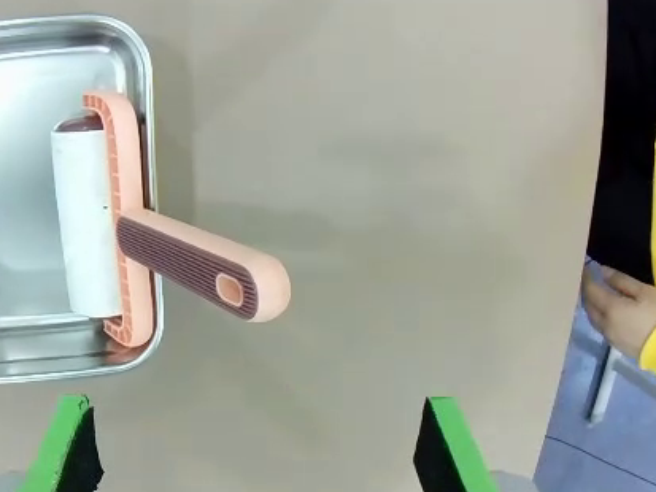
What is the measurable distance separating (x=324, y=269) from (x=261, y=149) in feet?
0.29

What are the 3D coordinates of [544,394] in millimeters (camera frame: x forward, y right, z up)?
(493, 201, -133)

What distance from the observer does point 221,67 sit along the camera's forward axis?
0.32 meters

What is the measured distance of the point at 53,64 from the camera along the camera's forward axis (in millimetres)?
281

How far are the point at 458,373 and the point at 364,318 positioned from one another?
105 mm

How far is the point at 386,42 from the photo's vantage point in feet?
1.14

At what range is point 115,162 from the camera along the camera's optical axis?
0.837 ft

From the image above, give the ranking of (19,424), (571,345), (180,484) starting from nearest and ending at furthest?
(19,424)
(180,484)
(571,345)

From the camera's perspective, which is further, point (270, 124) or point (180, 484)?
point (180, 484)

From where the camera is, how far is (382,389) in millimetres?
424

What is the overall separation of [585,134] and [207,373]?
340 millimetres

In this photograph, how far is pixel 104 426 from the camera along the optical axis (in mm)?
353

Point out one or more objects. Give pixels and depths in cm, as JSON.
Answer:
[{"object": "roller", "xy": [142, 249], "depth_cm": 24.9}]

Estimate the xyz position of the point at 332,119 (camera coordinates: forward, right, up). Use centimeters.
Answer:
(35.1, 0.4, 7.8)

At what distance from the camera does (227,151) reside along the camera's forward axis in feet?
1.10

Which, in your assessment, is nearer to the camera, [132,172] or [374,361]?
[132,172]

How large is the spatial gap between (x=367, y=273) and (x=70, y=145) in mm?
212

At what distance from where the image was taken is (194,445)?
0.38 meters
